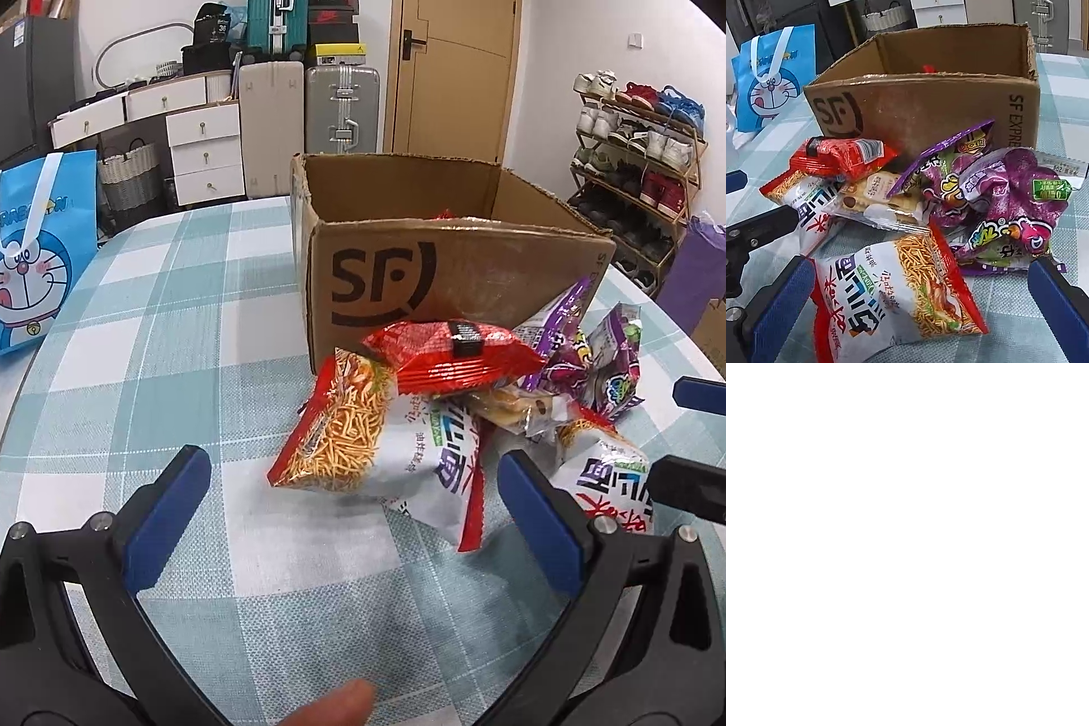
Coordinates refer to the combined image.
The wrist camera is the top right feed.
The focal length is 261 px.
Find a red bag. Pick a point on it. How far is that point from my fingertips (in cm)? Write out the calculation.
Where the fingertips would meet: pixel (923, 257), depth ~ 12.9 cm
Red bag: pixel (841, 155), depth ~ 18.8 cm
Ahead = object depth - fingertip depth = 18.8 - 12.9 = 5.9 cm
Right of the fingertips ~ -6.1 cm
Down from the fingertips ~ -6.0 cm
Straight-line distance = sqrt(ahead**2 + right**2 + down**2) = sqrt(5.9**2 + (-6.1)**2 + (-6.0)**2) = 10.4 cm
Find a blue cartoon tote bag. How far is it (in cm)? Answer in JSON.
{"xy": [774, 81], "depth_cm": 57.8}
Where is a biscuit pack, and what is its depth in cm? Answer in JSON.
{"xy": [875, 201], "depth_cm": 19.2}
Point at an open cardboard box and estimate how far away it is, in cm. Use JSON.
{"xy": [922, 102], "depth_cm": 19.7}
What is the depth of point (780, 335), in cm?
7.1
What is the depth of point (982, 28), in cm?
27.9
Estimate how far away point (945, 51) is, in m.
0.321
